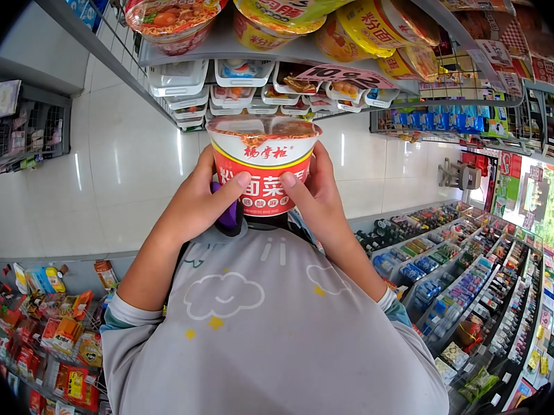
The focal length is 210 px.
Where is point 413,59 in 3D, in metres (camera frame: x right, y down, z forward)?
(0.293, -0.323, 0.302)

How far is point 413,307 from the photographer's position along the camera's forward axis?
3.601 ft

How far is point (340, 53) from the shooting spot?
31.4 cm

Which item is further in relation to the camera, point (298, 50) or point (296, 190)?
point (298, 50)

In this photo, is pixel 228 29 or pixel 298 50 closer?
pixel 228 29

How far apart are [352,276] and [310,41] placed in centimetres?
44.1

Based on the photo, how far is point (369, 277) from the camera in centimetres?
30.7

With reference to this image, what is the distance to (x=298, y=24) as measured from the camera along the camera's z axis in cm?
21.6

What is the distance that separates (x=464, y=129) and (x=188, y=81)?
4.506ft

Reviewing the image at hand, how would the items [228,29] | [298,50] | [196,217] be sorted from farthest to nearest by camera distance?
[298,50], [228,29], [196,217]

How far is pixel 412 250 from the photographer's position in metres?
1.364

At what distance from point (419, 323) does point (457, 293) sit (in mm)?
301

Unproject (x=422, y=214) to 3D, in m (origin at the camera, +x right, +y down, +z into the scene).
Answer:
(1.603, 0.081, 1.948)

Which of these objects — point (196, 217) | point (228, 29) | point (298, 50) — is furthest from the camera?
point (298, 50)

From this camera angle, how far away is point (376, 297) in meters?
0.318

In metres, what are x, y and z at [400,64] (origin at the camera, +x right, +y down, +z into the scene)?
(0.278, -0.326, 0.337)

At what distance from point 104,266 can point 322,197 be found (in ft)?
4.620

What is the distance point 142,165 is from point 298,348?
146.2 centimetres

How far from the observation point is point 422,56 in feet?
1.006

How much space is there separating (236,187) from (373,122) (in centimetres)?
180.8

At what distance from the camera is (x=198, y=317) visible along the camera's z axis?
18.8 cm

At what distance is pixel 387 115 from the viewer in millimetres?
1493
